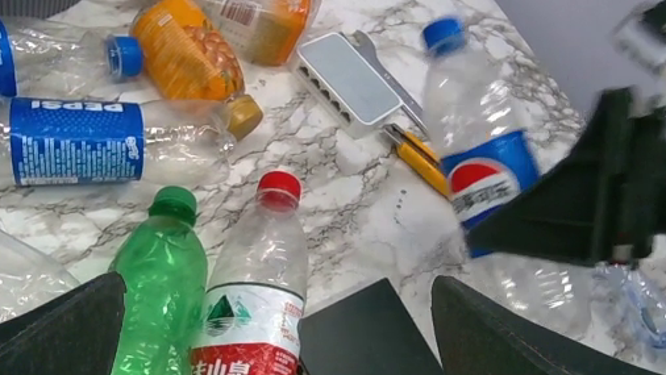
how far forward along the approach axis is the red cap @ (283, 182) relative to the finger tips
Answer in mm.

Close to 181 mm.

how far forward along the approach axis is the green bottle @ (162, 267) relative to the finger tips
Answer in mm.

Close to 89 mm.

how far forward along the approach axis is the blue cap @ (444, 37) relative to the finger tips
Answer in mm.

Close to 246 mm.

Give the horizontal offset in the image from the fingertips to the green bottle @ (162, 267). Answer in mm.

Something like 72 mm to the left.

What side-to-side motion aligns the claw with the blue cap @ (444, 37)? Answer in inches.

4.2 in to the right to line up with the blue cap @ (444, 37).

